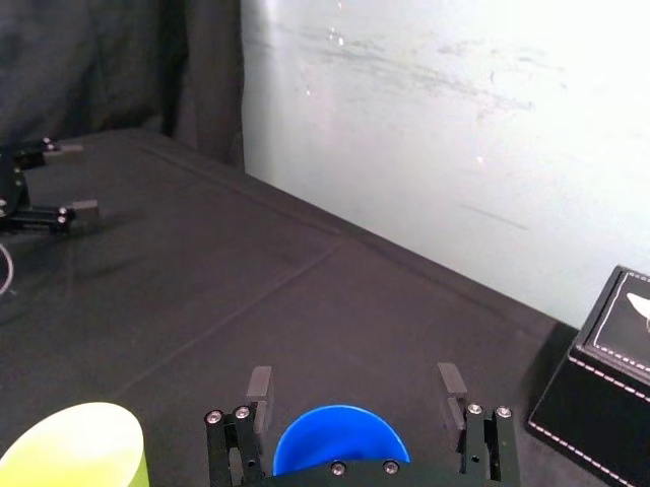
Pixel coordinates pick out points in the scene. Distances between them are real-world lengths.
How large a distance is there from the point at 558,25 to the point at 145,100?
723mm

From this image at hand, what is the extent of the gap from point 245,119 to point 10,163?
2.415 ft

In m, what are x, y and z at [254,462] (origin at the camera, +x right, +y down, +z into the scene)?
(-0.025, 0.072, 0.135)

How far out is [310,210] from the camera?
572 millimetres

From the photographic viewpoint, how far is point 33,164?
0.372 meters

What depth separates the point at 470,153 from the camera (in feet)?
2.190

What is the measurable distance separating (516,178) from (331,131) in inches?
15.43

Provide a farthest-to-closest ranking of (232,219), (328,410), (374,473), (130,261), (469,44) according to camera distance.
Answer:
(469,44) > (232,219) > (130,261) > (328,410) > (374,473)

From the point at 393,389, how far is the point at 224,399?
0.137 metres

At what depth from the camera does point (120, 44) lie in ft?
2.362

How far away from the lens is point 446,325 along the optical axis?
1.299 ft

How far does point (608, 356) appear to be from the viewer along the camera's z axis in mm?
244

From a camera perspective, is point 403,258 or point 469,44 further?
point 469,44

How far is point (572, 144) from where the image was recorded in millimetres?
562

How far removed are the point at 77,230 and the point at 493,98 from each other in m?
0.615

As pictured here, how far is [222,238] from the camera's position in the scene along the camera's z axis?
0.502 m

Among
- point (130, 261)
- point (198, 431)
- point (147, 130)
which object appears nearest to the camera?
point (198, 431)

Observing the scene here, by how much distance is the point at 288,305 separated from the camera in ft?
1.335

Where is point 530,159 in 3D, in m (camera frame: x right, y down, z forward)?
(0.308, -0.138, 0.608)

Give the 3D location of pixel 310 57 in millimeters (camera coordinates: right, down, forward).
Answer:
(-38, -395, 814)

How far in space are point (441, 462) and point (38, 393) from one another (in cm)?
31.0

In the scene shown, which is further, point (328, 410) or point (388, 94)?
point (388, 94)

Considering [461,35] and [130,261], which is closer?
[130,261]
